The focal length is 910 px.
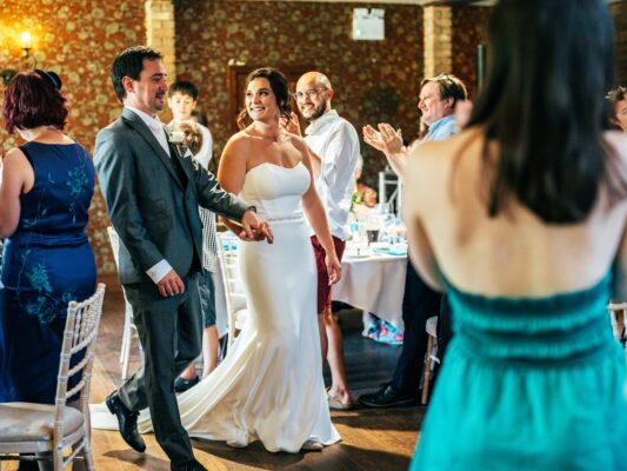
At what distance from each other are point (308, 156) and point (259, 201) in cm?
38

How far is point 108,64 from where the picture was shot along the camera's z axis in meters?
9.67

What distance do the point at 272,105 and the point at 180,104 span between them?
2600 mm

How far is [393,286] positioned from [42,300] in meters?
2.38

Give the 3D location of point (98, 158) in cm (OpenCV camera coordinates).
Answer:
(-82, -29, 345)

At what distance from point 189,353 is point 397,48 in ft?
26.0

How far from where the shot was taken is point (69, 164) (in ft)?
11.4

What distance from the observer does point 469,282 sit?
155 centimetres

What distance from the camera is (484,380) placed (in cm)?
157

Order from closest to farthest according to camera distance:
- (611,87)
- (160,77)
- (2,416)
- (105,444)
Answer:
(611,87)
(2,416)
(160,77)
(105,444)

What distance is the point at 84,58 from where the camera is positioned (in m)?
9.58

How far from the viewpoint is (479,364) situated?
159cm

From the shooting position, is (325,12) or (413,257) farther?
(325,12)

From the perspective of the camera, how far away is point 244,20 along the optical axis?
1029 centimetres

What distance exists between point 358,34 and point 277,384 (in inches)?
283

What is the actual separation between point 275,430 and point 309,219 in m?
1.03

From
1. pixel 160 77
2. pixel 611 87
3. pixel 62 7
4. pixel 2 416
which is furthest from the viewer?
pixel 62 7

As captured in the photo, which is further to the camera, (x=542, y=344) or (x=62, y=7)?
(x=62, y=7)

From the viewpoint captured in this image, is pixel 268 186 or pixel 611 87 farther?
pixel 268 186

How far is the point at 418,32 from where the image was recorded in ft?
36.3

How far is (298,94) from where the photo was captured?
17.4ft

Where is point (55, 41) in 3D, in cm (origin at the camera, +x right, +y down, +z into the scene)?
(-271, -204, 949)

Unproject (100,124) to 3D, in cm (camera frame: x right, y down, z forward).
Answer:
(-230, -120, 973)
